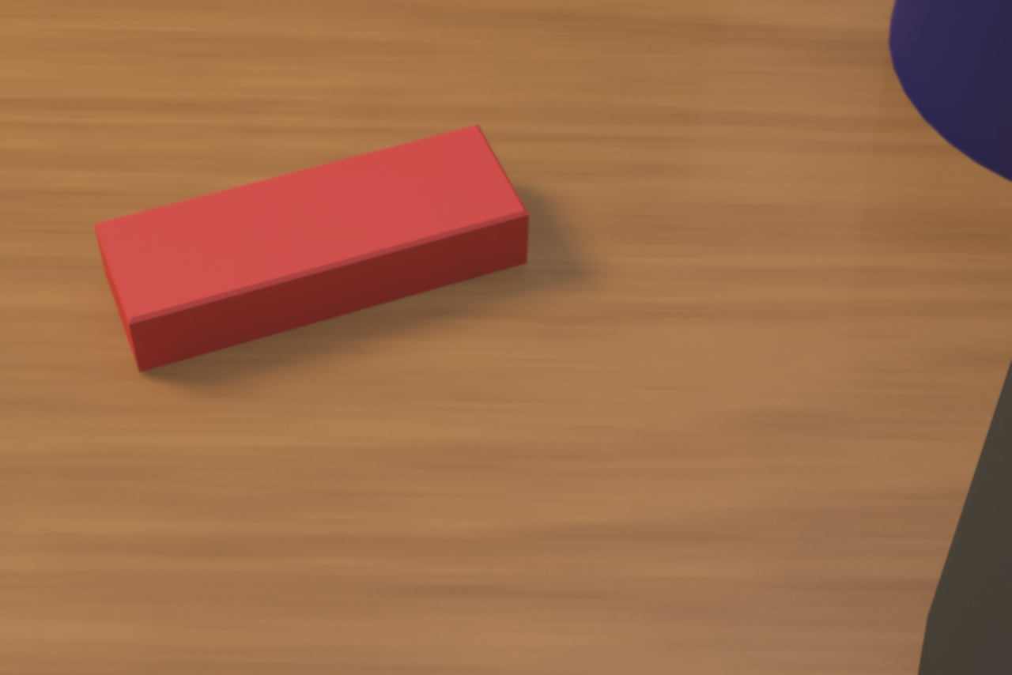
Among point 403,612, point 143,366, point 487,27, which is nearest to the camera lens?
point 403,612

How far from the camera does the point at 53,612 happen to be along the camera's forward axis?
320 millimetres

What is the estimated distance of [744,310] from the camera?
1.215 ft

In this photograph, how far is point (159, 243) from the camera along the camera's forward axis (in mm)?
357

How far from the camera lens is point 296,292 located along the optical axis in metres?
0.355

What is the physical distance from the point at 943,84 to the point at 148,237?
7.00 inches

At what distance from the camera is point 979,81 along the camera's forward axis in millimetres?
387

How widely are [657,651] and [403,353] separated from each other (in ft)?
0.273

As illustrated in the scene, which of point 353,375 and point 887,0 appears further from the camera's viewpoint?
point 887,0

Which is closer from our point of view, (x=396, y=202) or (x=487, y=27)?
(x=396, y=202)

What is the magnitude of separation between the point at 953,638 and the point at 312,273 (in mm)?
144

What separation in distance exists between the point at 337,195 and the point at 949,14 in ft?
0.454

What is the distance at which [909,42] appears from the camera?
1.339ft

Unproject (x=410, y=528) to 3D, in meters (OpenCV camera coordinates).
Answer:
(-0.018, 0.036, 0.334)

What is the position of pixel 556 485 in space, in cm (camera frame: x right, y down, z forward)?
(1.0, 2.8, 34.1)

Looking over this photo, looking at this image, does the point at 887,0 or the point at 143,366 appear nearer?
the point at 143,366

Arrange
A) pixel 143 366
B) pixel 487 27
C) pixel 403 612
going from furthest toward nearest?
pixel 487 27 → pixel 143 366 → pixel 403 612

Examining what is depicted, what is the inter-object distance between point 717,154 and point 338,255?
0.314ft

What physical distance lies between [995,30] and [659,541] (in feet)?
0.440

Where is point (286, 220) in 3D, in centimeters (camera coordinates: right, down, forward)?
(-4.5, -2.4, 36.2)

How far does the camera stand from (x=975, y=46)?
383 mm

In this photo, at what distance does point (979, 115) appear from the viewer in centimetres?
39.2

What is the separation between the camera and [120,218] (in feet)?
1.184
